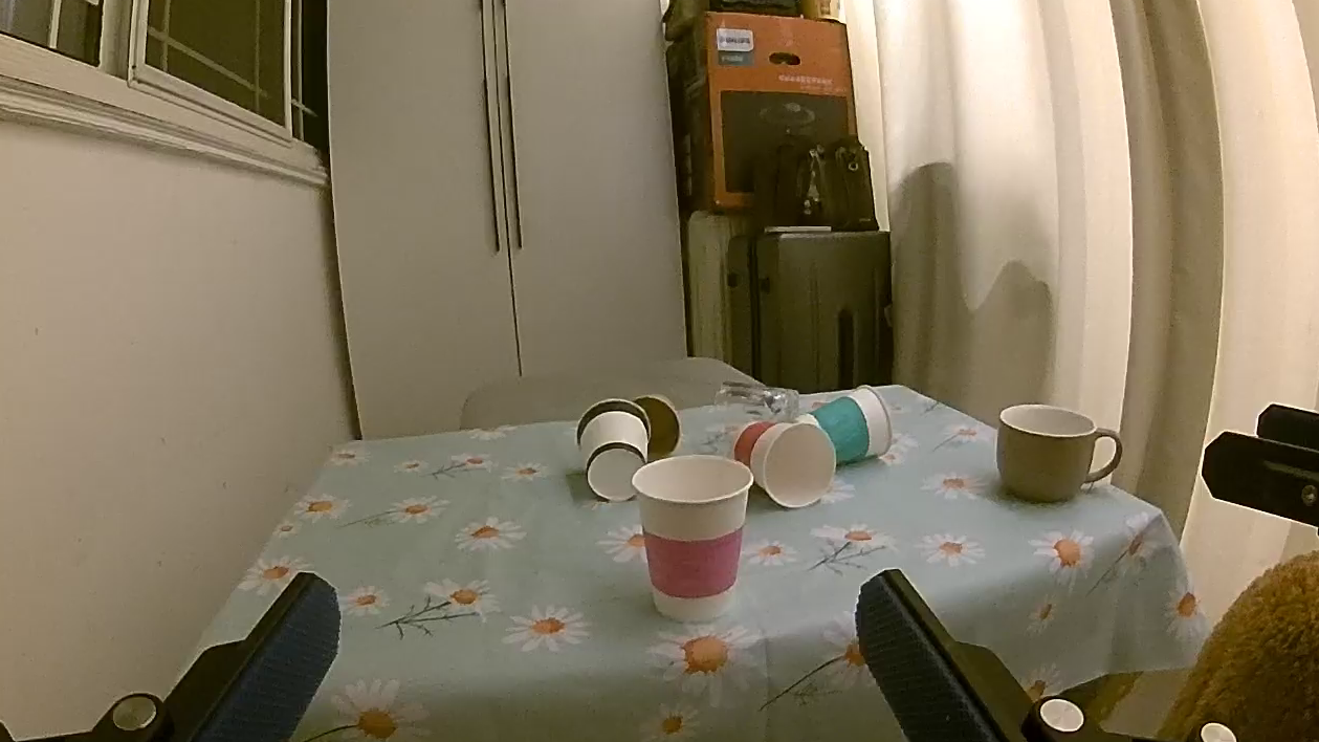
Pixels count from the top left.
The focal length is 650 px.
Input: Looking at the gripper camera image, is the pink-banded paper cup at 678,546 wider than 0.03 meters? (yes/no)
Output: Yes.
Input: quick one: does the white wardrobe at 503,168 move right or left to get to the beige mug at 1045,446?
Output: Right.
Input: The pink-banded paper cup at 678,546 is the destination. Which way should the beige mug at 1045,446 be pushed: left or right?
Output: Left.
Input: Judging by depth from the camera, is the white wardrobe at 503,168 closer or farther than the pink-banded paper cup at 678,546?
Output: Farther.
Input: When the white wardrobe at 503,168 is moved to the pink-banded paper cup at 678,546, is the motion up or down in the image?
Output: Down.
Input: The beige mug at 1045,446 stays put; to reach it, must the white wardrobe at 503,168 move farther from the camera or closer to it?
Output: Closer.
